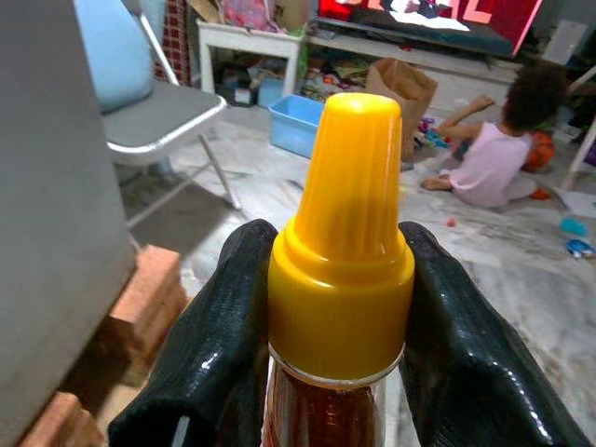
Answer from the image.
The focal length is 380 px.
Is the breadth of the yellow cap smaller than 5 cm? (Y/N) Y
In the real world, how long is the yellow cap? Tell me briefly. It's 5.4 cm long.
Estimate the distance from the camera to the yellow cap. Tell me briefly. Estimated at 6.6 cm.
